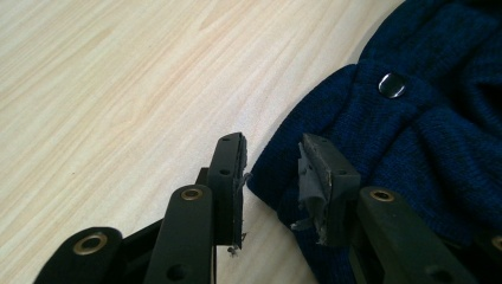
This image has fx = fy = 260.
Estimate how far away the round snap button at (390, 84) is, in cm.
12.5
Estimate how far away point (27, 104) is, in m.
0.172
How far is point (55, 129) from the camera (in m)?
0.163
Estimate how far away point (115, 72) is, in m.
0.173
